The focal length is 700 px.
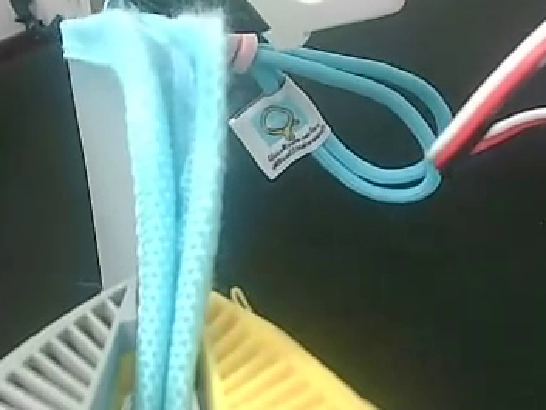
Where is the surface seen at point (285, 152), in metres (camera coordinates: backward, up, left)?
(-0.246, 0.018, -0.004)

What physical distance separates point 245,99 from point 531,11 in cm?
36.2

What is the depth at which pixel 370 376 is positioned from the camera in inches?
12.89

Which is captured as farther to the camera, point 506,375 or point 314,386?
point 506,375

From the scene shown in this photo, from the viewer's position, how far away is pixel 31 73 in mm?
504

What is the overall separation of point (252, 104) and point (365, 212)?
17.1 cm

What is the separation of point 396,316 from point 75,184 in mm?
204

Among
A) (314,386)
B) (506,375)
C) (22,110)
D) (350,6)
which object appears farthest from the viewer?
(22,110)

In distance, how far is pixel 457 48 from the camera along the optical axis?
19.51 inches

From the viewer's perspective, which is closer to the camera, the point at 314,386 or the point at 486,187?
the point at 314,386

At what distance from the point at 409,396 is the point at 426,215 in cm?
10.9

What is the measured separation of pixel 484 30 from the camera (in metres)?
0.509

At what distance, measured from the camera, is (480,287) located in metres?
0.358

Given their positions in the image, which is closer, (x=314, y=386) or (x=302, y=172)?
(x=314, y=386)

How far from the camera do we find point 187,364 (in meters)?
0.108

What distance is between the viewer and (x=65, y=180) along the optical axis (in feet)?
1.389

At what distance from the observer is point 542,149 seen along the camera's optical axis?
42.1cm

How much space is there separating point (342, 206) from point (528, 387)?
131mm

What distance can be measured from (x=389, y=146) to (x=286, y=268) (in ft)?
0.367

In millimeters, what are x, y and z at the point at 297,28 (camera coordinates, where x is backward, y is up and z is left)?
(-187, 47, -7)

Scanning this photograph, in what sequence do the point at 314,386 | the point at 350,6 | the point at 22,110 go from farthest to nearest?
the point at 22,110
the point at 350,6
the point at 314,386

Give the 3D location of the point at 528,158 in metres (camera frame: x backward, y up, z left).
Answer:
(-0.416, 0.027, -0.146)

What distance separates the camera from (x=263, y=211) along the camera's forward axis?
400mm
